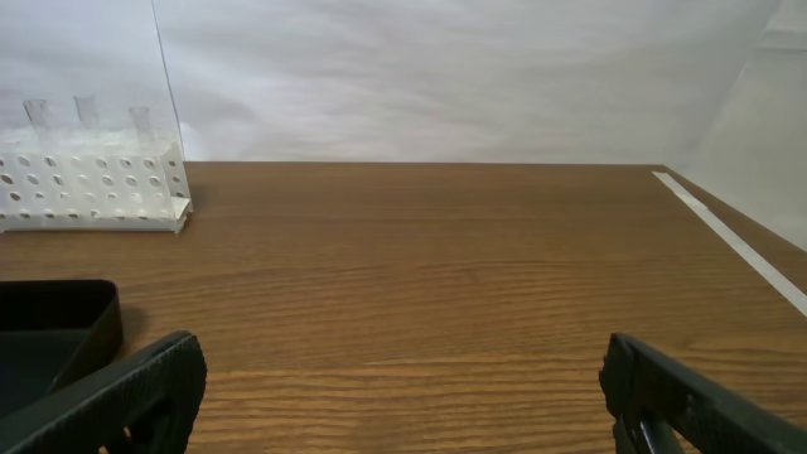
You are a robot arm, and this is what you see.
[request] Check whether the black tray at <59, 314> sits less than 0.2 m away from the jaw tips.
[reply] no
